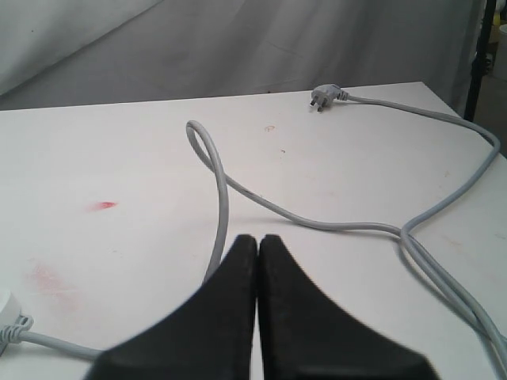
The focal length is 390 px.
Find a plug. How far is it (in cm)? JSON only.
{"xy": [325, 94], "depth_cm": 60.4}
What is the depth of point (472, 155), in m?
0.489
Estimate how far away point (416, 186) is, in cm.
44.3
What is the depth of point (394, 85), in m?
0.676
